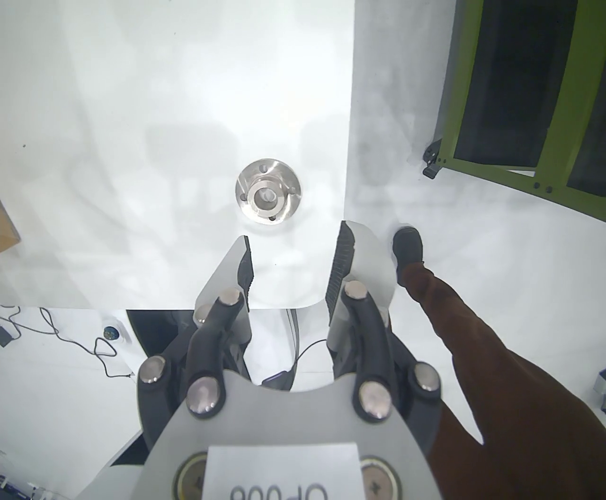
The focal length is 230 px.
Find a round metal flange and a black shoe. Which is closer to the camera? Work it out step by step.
Round metal flange: pixel (268, 188), depth ≈ 17.6 cm
Black shoe: pixel (407, 245), depth ≈ 84.0 cm
Depths: 17.6 < 84.0
Closer: round metal flange
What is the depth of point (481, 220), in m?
0.84
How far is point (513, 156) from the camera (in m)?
0.60
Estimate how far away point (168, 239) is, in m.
0.23
